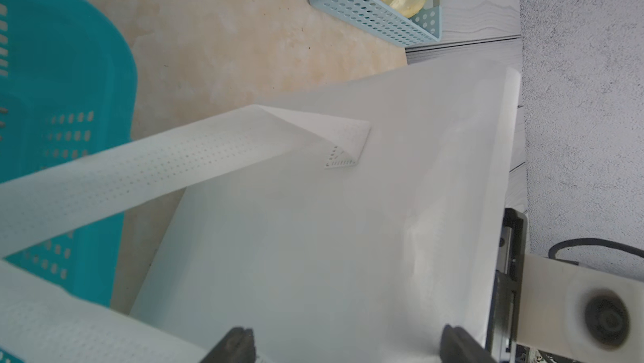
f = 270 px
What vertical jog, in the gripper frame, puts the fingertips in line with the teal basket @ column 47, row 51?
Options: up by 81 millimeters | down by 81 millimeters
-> up by 81 millimeters
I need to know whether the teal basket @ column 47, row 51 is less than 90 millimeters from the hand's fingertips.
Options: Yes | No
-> No
